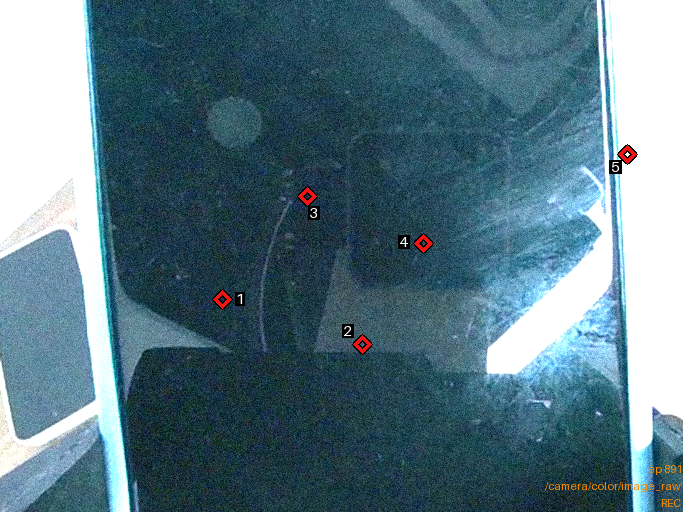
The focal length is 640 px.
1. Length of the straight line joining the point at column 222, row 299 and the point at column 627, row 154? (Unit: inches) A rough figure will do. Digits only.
2
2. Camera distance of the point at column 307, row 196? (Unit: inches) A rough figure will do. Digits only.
3
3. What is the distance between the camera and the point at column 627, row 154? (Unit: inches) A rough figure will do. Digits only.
3
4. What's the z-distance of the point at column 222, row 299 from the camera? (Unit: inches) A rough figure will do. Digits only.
3
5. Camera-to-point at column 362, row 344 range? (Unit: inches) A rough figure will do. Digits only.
3
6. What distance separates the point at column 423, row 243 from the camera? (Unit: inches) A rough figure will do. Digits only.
3
